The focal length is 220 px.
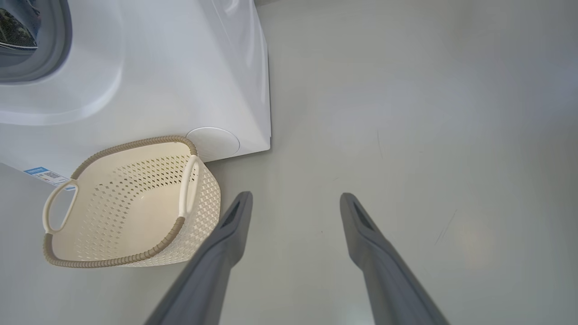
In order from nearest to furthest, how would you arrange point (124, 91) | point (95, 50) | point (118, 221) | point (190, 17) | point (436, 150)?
point (190, 17)
point (95, 50)
point (124, 91)
point (436, 150)
point (118, 221)

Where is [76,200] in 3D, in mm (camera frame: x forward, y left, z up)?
(415, 413, -73)

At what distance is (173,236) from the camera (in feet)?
0.96

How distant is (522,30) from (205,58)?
719mm

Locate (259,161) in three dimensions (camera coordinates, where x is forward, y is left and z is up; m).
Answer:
(0.486, 0.063, 0.002)

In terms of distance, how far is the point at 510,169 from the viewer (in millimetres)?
362

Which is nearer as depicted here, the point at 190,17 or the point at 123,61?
the point at 190,17

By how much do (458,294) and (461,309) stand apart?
0.02 m

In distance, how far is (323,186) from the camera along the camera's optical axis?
425 millimetres

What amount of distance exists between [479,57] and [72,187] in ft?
3.08

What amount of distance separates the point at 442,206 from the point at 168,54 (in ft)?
1.55

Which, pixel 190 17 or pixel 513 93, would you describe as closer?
pixel 190 17

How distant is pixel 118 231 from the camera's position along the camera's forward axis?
47.5 centimetres

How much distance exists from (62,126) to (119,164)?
0.386 feet

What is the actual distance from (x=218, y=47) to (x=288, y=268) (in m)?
0.35

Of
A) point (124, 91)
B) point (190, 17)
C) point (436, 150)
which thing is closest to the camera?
point (190, 17)

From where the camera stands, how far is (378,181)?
0.41 metres

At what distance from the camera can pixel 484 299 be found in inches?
11.55

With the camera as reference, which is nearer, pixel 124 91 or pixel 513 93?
pixel 124 91

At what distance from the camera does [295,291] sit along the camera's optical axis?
0.35m

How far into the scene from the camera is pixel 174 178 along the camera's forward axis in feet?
1.65

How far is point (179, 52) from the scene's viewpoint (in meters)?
0.28

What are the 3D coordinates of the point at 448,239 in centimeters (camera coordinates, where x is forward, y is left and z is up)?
(33.8, -25.1, -12.0)
